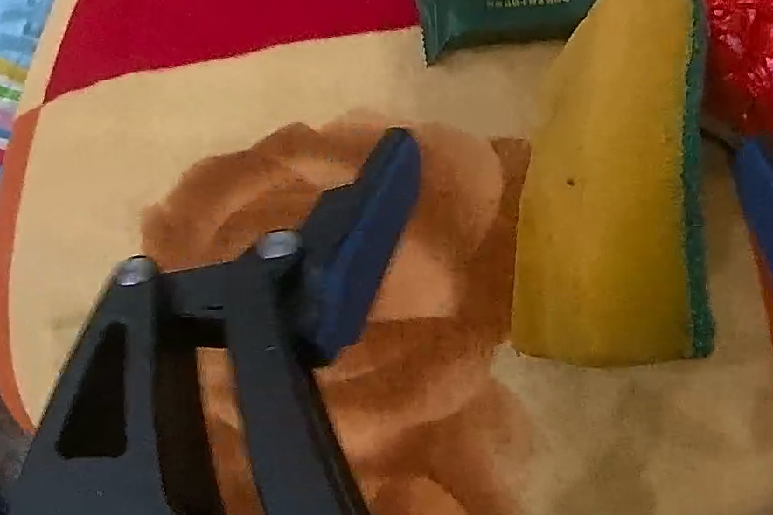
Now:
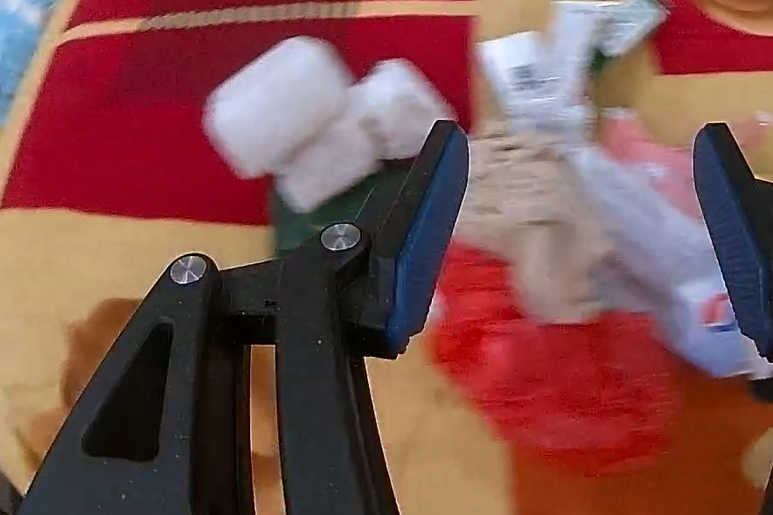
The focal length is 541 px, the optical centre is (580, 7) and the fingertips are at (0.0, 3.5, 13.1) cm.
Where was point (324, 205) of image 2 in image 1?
out of view
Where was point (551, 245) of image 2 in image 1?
out of view
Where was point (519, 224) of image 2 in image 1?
out of view
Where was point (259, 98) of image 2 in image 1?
out of view
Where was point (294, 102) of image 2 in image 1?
out of view
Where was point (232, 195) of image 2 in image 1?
[365, 0]
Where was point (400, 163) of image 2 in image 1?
out of view
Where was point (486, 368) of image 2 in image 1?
out of view
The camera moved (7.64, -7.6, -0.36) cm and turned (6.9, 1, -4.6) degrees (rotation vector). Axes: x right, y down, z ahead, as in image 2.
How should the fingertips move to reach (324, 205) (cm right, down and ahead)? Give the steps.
Same point in image 1: out of view, so can't triangulate
Depth ≈ 20.5 cm
Right of the camera ≈ -11.1 cm
Down from the camera ≈ 8.6 cm
From the fingertips = (right, down, depth) − fingertips = (-11.1, 8.6, 20.5) − (0.0, 3.5, 13.1) = (-11.1, 5.1, 7.4) cm
Between the fingers? no
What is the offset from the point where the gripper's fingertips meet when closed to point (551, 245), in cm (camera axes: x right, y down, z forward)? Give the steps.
Same point in image 1: out of view, so can't triangulate
Depth ≈ 14.9 cm
Right of the camera ≈ -0.9 cm
Down from the camera ≈ 7.0 cm
From the fingertips = (right, down, depth) − fingertips = (-0.9, 7.0, 14.9) − (0.0, 3.5, 13.1) = (-0.9, 3.5, 1.8) cm
Between the fingers? no
